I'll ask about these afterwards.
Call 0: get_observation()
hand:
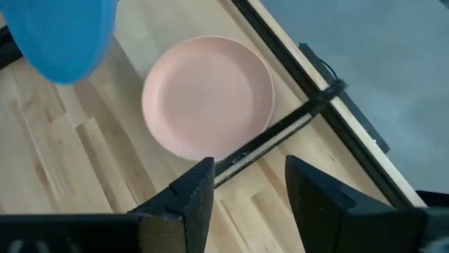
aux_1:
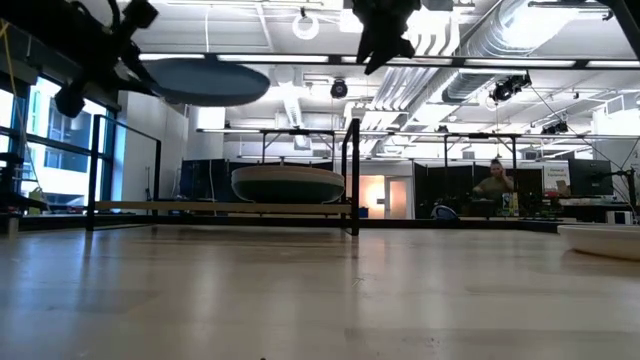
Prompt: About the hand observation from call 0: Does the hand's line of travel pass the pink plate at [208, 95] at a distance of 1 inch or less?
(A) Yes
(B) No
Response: (B)

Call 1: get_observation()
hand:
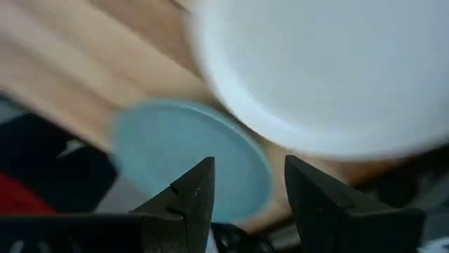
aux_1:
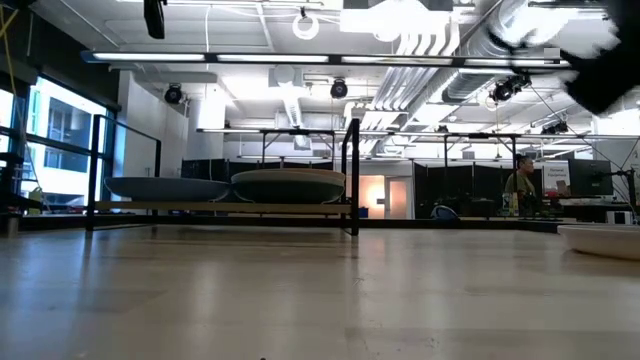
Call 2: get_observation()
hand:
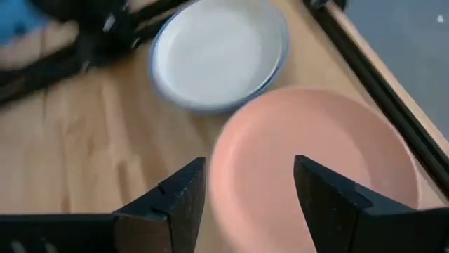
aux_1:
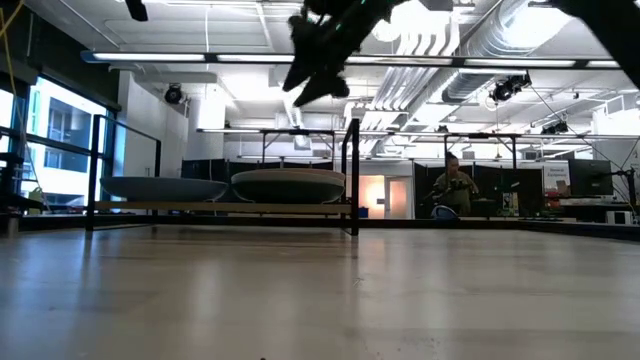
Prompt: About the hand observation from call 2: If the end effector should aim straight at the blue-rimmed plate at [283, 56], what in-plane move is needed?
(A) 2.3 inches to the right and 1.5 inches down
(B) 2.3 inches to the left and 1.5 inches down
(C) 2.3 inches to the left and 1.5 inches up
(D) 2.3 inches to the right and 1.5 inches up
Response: (D)

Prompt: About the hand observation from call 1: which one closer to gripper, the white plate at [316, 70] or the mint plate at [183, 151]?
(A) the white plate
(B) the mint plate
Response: (A)

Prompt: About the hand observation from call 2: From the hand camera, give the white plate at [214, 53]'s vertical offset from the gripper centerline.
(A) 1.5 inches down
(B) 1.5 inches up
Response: (B)

